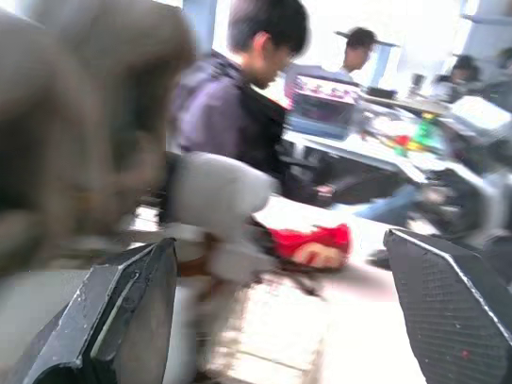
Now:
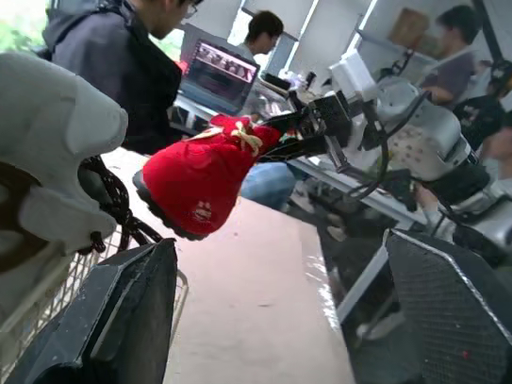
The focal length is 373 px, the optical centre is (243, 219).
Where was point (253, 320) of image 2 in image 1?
[393, 339]
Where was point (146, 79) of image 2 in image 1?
[257, 125]
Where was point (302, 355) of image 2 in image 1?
hidden
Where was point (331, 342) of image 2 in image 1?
hidden
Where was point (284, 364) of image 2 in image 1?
hidden
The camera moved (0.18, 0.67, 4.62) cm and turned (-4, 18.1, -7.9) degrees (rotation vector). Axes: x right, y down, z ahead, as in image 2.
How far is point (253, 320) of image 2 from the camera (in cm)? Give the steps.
Same point in image 1: (393, 339)
Lens distortion: small
Corrected for the turn = (393, 339) rotated by (4, -18.1, 7.9) degrees = (252, 314)
Parallax in y = 314 - 320 = -6 px, too small to triangulate
Estimated depth: about 42.7 cm
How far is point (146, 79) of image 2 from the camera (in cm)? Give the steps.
Same point in image 1: (257, 125)
Lens distortion: small
Corrected for the turn = (257, 125) rotated by (4, -18.1, 7.9) degrees = (152, 87)
Parallax in y = 87 - 79 = 8 px, too small to triangulate
Estimated depth: about 94.0 cm
